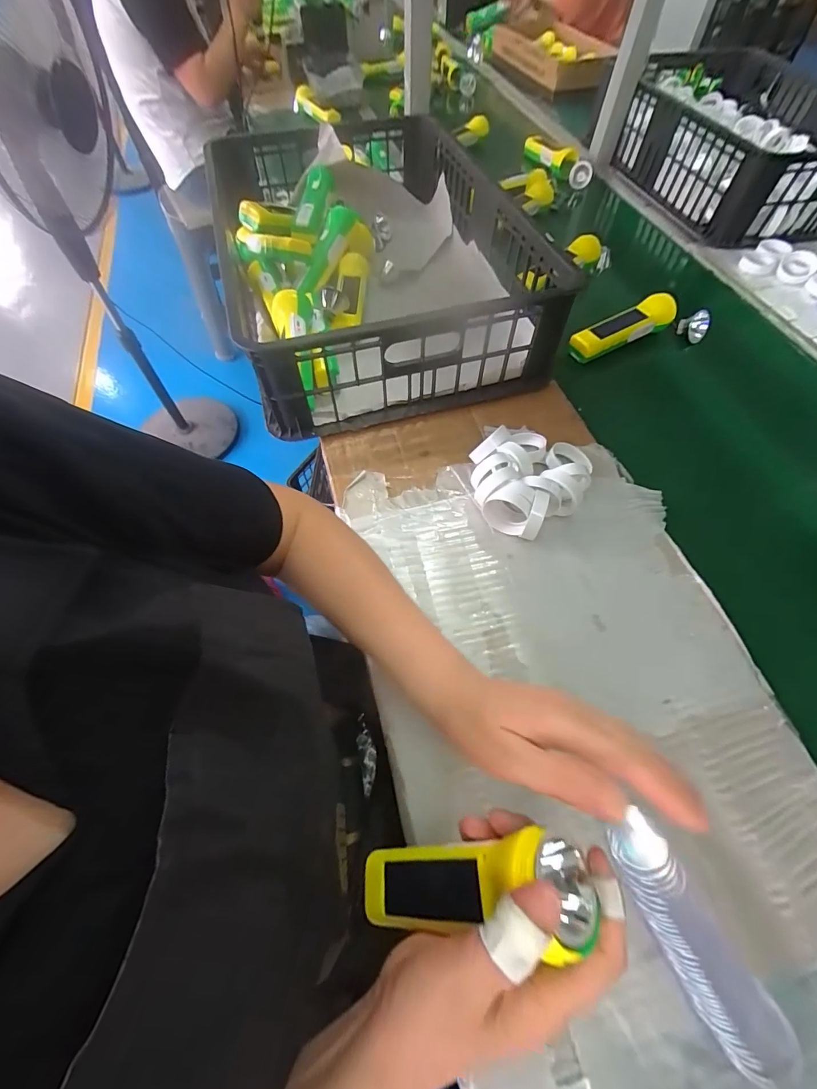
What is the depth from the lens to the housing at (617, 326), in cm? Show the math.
Edge pixels: (570, 356), (676, 302)
Real size across the view ≈ 17.7 cm
Size in the image = √((676 - 570)² + (356 - 302)²) = 119 px
Focal length ≈ 420 px
Depth = focal length · real size / size in the image = 420 · 17.7 / 119 = 62.5 cm
